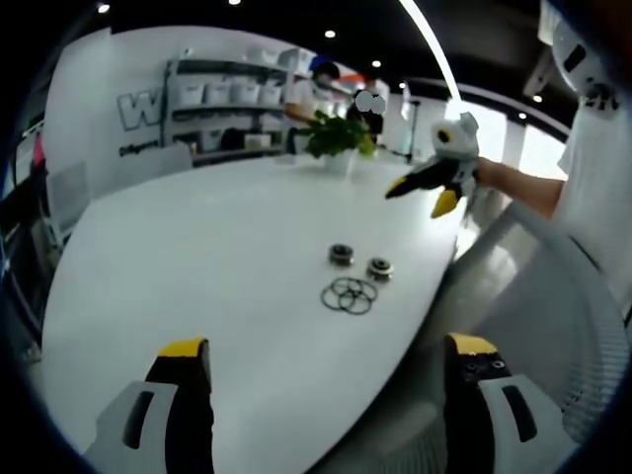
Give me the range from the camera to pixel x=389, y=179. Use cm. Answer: I'd estimate 101.2cm.
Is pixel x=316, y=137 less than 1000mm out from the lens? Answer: yes
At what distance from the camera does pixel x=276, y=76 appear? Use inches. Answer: Maybe 84.2in.
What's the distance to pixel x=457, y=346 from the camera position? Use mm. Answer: Maybe 81mm.
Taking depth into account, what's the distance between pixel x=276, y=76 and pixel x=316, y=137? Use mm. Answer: Straight line: 2266mm.
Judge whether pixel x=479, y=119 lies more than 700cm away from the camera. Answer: no
